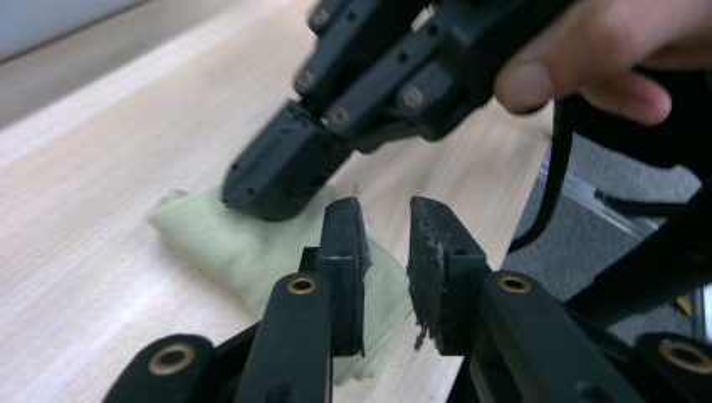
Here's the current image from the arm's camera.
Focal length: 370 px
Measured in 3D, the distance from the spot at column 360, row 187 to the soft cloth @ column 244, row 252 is 76 millimetres.
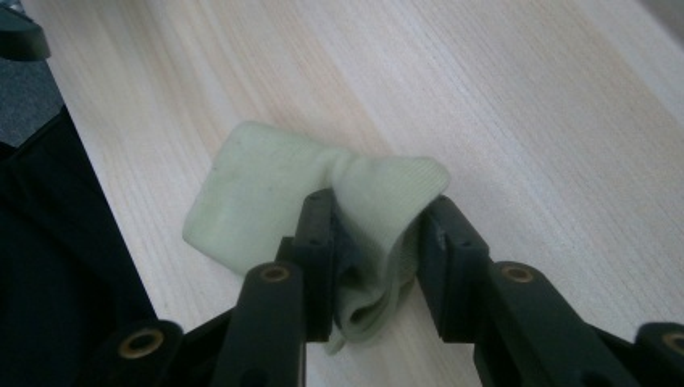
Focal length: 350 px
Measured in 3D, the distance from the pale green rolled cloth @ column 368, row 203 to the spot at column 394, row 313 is 46 millimetres.
